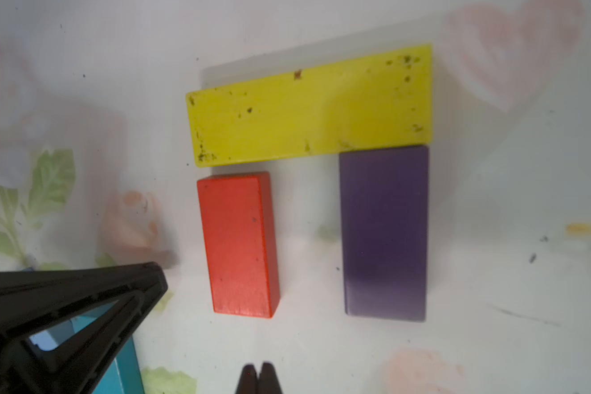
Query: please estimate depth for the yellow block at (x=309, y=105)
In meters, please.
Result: Looks like 0.109 meters.
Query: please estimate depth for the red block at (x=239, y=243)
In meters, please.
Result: Looks like 0.131 meters.
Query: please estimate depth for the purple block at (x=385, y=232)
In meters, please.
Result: Looks like 0.109 meters.
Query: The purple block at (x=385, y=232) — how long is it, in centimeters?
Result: I'd put the purple block at (x=385, y=232) at 6.0 centimeters.
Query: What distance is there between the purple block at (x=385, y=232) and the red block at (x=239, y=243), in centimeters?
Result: The distance is about 5.9 centimeters.
